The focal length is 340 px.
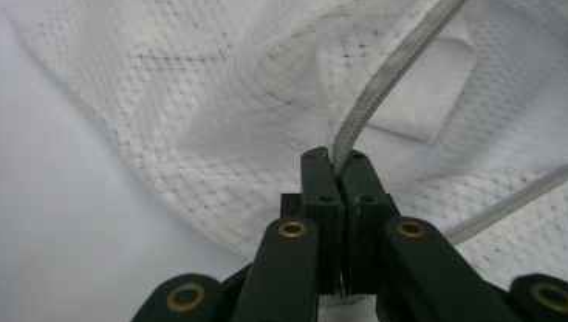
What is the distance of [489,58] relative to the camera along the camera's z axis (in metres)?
0.182

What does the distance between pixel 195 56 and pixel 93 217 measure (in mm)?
107

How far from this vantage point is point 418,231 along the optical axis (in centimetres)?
7.0

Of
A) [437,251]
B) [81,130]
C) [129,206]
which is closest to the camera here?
[437,251]

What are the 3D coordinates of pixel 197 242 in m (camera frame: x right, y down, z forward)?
(-0.037, 0.035, 0.148)

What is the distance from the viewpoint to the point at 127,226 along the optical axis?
0.156 metres

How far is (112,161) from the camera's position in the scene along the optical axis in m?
0.176

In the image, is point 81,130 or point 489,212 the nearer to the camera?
point 489,212

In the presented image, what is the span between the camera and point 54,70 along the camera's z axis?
0.216 metres

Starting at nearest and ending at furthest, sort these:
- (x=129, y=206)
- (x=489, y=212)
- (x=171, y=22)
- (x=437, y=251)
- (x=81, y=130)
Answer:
(x=437, y=251) < (x=489, y=212) < (x=129, y=206) < (x=81, y=130) < (x=171, y=22)

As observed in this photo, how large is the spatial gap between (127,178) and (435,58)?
16.2 centimetres

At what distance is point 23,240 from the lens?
159 millimetres

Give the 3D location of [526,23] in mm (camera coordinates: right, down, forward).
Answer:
(144, -81, 191)

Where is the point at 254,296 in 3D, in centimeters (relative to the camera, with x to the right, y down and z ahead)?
(-0.5, 2.1, 5.4)

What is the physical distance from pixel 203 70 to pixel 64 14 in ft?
0.432

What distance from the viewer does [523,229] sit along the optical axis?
135 millimetres

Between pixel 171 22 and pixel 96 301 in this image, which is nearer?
pixel 96 301

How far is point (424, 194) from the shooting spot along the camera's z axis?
0.144 metres

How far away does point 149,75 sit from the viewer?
0.202 metres

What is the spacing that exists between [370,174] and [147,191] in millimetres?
116

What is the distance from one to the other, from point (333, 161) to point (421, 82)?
0.089 metres

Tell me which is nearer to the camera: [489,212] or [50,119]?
[489,212]
